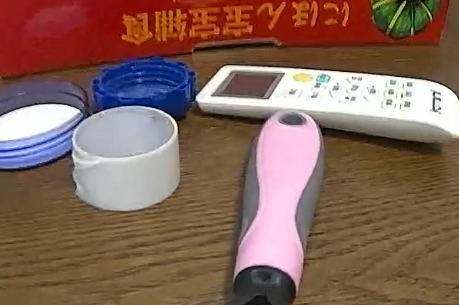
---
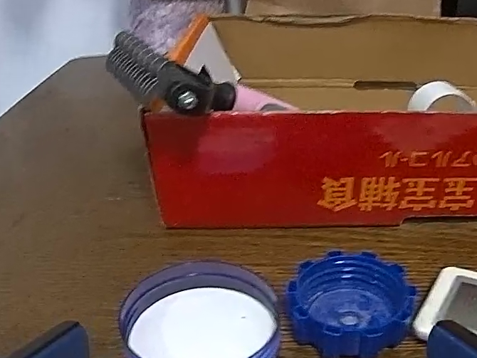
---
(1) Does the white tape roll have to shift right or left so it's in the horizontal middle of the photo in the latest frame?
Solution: Left.
